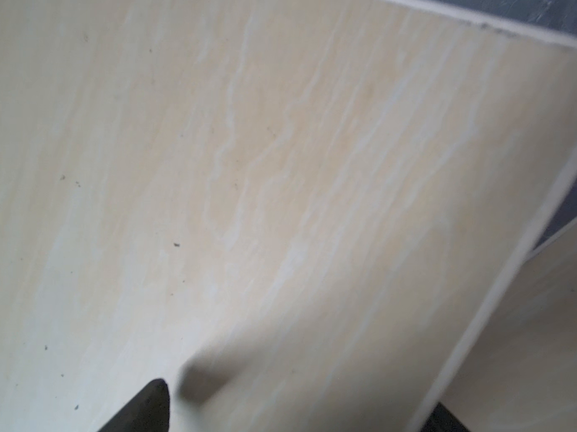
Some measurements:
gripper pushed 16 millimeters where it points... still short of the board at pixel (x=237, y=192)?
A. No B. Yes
B.
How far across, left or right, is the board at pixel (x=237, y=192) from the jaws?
Left: 0.7 inches.
